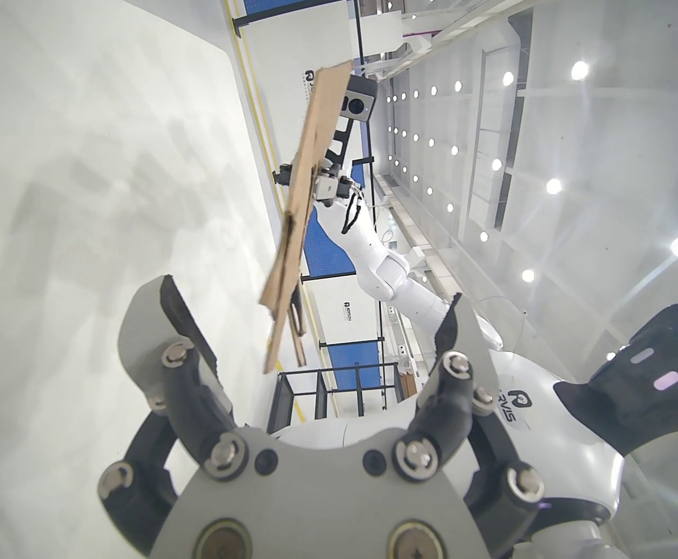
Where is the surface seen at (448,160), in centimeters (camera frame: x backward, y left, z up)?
(-540.2, -270.8, 268.3)

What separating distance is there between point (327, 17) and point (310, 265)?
103.60 inches

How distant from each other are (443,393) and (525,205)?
16.463 ft

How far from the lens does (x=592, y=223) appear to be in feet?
9.558

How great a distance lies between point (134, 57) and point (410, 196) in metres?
7.367

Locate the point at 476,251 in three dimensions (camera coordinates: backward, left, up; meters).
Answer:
(-5.181, -3.164, 0.672)

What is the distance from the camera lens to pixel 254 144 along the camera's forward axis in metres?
2.619

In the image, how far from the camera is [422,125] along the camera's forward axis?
6.033 m

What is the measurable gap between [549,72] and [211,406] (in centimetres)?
498.0

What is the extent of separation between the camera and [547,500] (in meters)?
0.318

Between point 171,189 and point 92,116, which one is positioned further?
point 171,189

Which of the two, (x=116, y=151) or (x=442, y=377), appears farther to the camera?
(x=116, y=151)

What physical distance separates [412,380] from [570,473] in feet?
5.809

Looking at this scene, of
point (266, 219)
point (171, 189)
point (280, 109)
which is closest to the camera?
point (171, 189)

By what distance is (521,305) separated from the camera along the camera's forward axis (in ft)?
14.042

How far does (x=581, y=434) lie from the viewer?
356 mm

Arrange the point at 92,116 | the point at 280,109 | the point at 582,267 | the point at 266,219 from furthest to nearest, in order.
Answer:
the point at 582,267 > the point at 280,109 > the point at 266,219 > the point at 92,116

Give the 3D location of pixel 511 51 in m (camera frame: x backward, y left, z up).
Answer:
(-3.418, -2.776, 3.450)

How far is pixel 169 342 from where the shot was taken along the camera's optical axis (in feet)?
0.274

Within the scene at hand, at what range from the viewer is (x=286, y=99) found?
2632mm

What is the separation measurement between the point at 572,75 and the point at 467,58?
2233 millimetres

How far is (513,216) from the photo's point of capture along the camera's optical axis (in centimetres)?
409.7
